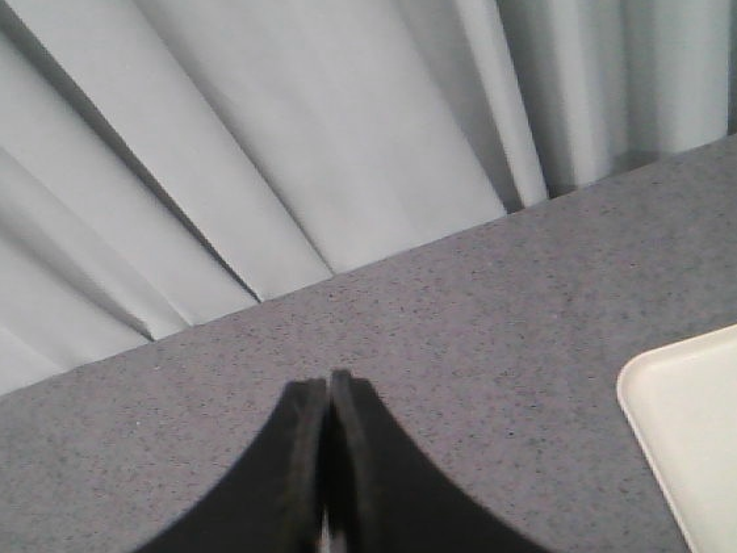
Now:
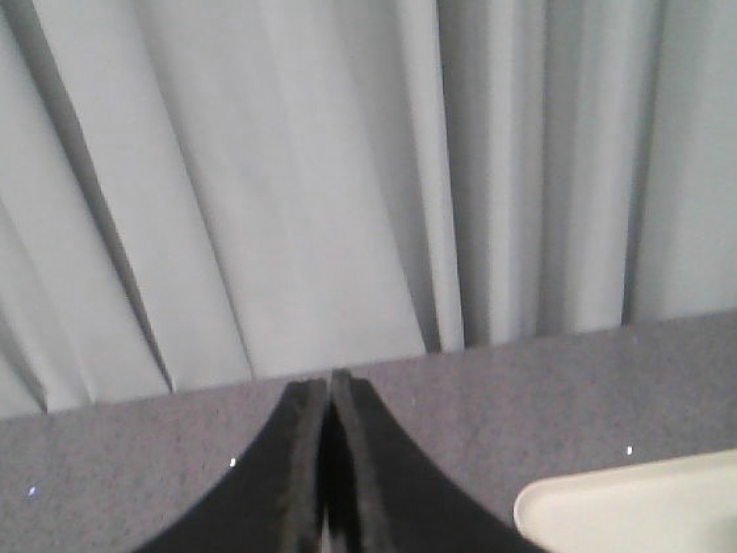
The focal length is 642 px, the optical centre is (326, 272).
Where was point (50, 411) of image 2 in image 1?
[157, 341]
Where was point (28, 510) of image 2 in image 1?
[163, 442]
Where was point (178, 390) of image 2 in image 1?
[265, 301]
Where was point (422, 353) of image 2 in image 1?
[501, 215]
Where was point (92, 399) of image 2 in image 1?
[190, 324]
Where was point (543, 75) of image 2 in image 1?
out of view
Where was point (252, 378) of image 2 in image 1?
[333, 276]
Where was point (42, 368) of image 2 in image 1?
[136, 307]
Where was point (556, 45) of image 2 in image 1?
out of view
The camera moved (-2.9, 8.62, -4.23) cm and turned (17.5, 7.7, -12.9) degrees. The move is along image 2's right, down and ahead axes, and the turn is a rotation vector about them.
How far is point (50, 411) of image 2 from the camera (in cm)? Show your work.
Same point in image 1: (157, 341)
Lens distortion: small
Corrected for the turn = (157, 341) rotated by (-17.5, -7.7, 12.9) degrees = (7, 503)
Disparity in y = 503 − 411 = 92 px
Pixels from centre = 503 − 272 = 231 px
Depth = (focal length × move down − pixels from centre × move ahead) / disparity = (642 × 8.62 − 231 × (-4.23)) / 92 = (5534.04 − (-977.13)) / 92 = 6511.17 / 92 = 70.8 cm
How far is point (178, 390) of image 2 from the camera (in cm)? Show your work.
Same point in image 1: (265, 301)
Lens distortion: small
Corrected for the turn = (265, 301) rotated by (-17.5, -7.7, 12.9) degrees = (141, 482)
Disparity in y = 482 − 390 = 92 px
Pixels from centre = 482 − 272 = 210 px
Depth = (focal length × move down − pixels from centre × move ahead) / disparity = (642 × 8.62 − 210 × (-4.23)) / 92 = (5534.04 − (-888.3)) / 92 = 6422.34 / 92 = 69.8 cm
